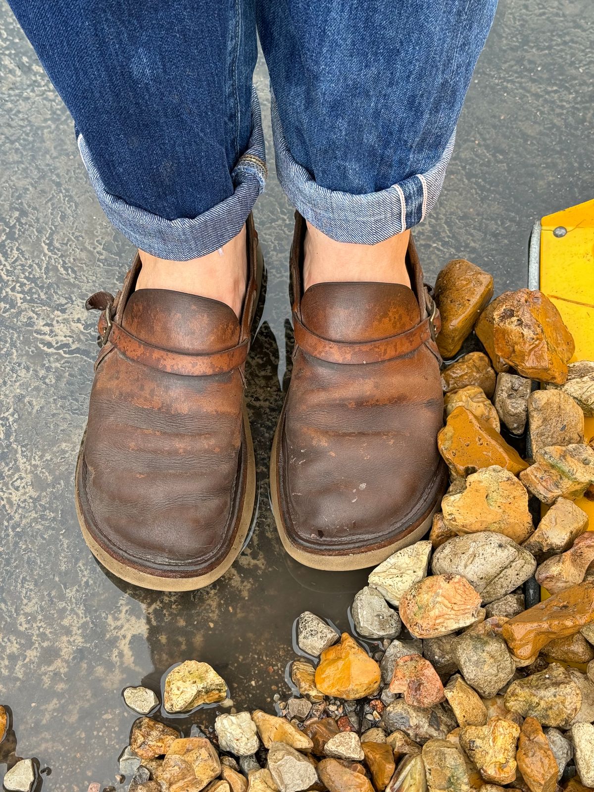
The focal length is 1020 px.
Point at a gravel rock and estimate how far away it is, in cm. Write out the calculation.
Position in the image: (485, 562)
Edge pixels: (435, 553), (533, 572)
Size in the image = sqrt((533 - 435)**2 + (572 - 553)**2) = 100 px
Physical size ~ 6.0 cm
Distance from the camera = focal length * physical size / size in the image = 1020 * 6.0 / 100 = 61.2 cm
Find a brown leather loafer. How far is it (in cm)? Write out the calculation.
Position in the image: (168, 435)
Edge pixels: (158, 588), (250, 217)
Size in the image = sqrt((250 - 158)**2 + (588 - 217)**2) = 382 px
Physical size ~ 23.3 cm
Distance from the camera = focal length * physical size / size in the image = 1020 * 23.3 / 382 = 62.2 cm
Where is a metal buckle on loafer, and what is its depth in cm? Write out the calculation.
Position in the image: (431, 315)
Edge pixels: (425, 289), (435, 340)
Size in the image = sqrt((435 - 425)**2 + (340 - 289)**2) = 52 px
Physical size ~ 3.4 cm
Distance from the camera = focal length * physical size / size in the image = 1020 * 3.4 / 52 = 66.7 cm
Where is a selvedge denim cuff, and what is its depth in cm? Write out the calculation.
Position in the image: (184, 227)
Edge pixels: (119, 230), (265, 181)
Size in the image = sqrt((265 - 119)**2 + (230 - 181)**2) = 154 px
Physical size ~ 8.5 cm
Distance from the camera = focal length * physical size / size in the image = 1020 * 8.5 / 154 = 56.3 cm
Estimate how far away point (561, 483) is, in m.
0.63
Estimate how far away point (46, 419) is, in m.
0.71
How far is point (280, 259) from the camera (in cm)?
77.6
